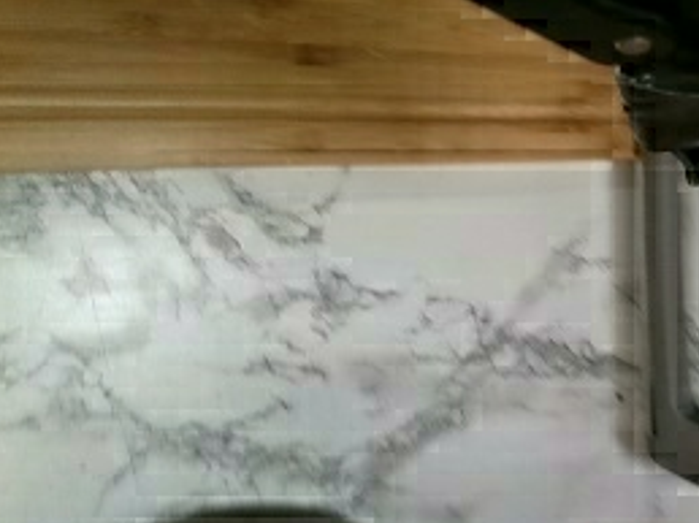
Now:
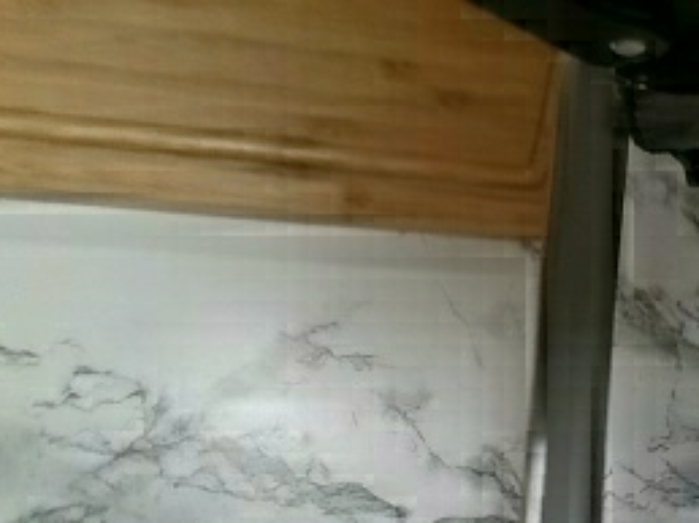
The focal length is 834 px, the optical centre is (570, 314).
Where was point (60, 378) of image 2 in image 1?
[417, 308]
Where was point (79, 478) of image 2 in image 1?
[442, 383]
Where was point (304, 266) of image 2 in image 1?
[562, 196]
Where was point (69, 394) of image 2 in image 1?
[425, 320]
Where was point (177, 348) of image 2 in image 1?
[490, 272]
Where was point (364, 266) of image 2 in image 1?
[598, 191]
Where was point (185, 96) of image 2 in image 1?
[503, 72]
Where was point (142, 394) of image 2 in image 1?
[472, 311]
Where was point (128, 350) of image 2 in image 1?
[459, 280]
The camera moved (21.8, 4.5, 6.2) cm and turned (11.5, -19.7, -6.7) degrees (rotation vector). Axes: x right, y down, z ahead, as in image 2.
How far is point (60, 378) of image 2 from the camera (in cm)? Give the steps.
Match in image 1: (417, 308)
Lens distortion: small
With the camera's turn undone = (417, 308) rotated by (-11.5, 19.7, 6.7) degrees = (699, 477)
Disparity in x = 699 − 60 = 639 px
Pixels from centre = 699 − 570 = 129 px
Depth = (focal length × move right − pixels from centre × move ahead) ÷ disparity = (834 × 21.8 − 129 × 6.2) ÷ 639 = (18181.2 − 799.8) ÷ 639 = 17381.4 ÷ 639 = 27.2 cm
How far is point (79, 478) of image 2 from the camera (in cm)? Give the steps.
Match in image 1: (442, 383)
Lens distortion: small
With the camera's turn undone = (442, 383) rotated by (-11.5, 19.7, 6.7) degrees = (715, 560)
Disparity in x = 715 − 79 = 636 px
Pixels from centre = 715 − 570 = 145 px
Depth = (focal length × move right − pixels from centre × move ahead) ÷ disparity = (834 × 21.8 − 145 × 6.2) ÷ 636 = (18181.2 − 899) ÷ 636 = 17282.2 ÷ 636 = 27.2 cm
